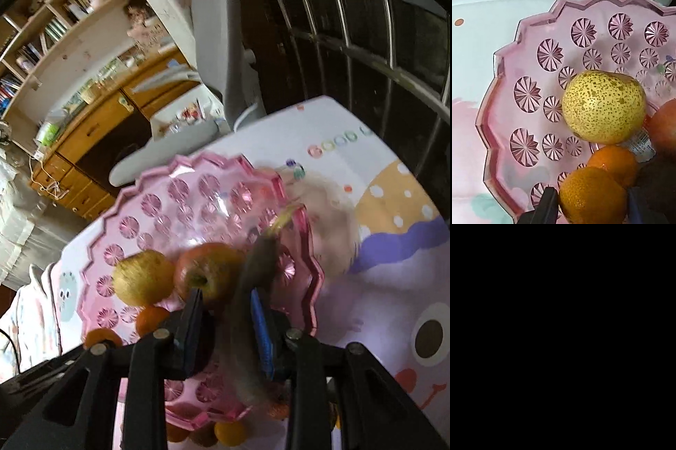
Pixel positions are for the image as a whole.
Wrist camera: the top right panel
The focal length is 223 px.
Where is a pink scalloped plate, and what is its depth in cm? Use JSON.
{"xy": [504, 110], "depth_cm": 14.9}
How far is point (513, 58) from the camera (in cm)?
15.4
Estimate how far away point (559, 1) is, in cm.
16.6
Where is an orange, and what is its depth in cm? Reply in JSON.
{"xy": [591, 204], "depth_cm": 11.0}
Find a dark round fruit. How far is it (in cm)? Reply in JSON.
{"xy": [671, 193], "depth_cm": 14.8}
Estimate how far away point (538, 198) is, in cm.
14.9
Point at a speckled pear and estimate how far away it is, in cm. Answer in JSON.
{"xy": [604, 106], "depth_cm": 15.7}
